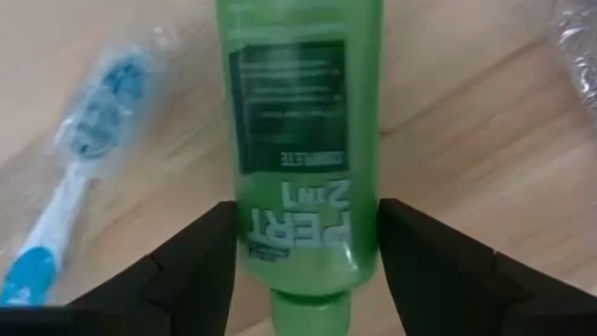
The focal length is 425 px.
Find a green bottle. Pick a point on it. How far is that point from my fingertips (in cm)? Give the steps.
Where the fingertips would meet: at (312, 208), depth ≈ 11.0 cm
Green bottle: at (296, 66), depth ≈ 8.4 cm
Ahead = object depth − fingertip depth = 8.4 − 11.0 = -2.6 cm
Right of the fingertips ≈ -0.5 cm
Down from the fingertips ≈ -3.3 cm
Straight-line distance = √(ahead² + right² + down²) = √((-2.6)² + (-0.5)² + (-3.3)²) = 4.2 cm
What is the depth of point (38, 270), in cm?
13.3
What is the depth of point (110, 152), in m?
0.12
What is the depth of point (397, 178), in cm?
12.5
